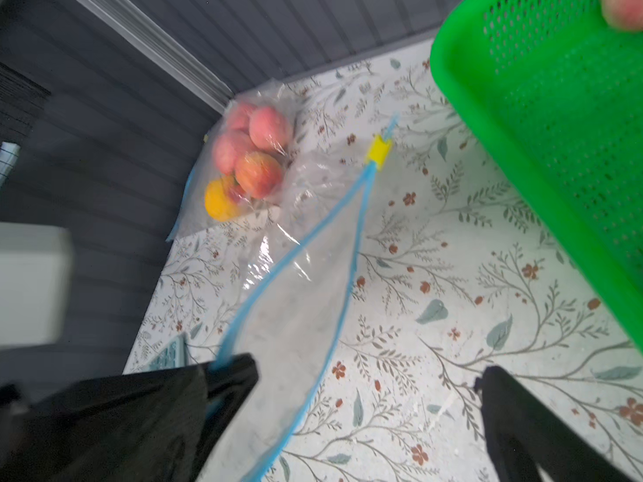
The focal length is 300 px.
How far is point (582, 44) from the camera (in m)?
0.303
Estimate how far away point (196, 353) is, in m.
0.463
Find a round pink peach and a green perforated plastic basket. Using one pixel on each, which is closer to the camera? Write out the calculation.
Round pink peach: pixel (270, 130), depth ≈ 46.9 cm
Green perforated plastic basket: pixel (633, 137), depth ≈ 25.5 cm
Comparison: 25.5 < 46.9
Answer: green perforated plastic basket
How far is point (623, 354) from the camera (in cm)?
21.6
